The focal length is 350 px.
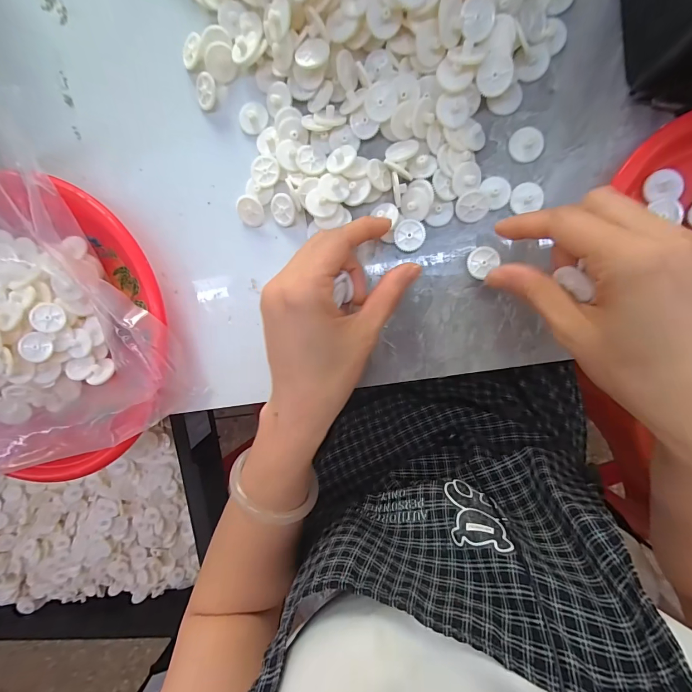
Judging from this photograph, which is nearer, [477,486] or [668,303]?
[668,303]

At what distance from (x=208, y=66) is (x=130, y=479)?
0.458m

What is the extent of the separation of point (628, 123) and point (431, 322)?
0.177 meters

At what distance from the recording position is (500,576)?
0.670ft

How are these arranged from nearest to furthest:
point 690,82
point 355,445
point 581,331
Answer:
point 581,331 → point 690,82 → point 355,445

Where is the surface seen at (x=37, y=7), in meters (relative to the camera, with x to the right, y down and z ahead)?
(-0.236, -0.259, 0.270)

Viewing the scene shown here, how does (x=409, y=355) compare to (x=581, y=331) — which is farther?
(x=409, y=355)

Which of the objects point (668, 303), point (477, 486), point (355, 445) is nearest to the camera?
point (668, 303)

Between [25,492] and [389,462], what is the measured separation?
19.68 inches

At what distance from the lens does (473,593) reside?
0.687 ft

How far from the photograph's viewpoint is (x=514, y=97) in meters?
0.231

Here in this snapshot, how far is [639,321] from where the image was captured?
0.511 ft

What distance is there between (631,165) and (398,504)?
27.8cm

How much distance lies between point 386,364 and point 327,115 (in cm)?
17.9

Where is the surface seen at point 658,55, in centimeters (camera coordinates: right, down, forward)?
(17.7, -16.4, 19.9)

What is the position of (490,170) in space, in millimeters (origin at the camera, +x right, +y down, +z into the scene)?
(100, -122, 243)

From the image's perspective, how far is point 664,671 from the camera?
15.0 centimetres

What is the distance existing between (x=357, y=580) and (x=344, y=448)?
0.174 metres

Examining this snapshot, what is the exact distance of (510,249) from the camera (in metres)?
0.246

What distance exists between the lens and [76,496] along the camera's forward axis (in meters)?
0.469

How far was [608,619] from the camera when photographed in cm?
17.8

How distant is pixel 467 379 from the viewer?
40.6 cm

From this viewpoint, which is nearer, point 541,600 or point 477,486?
point 541,600
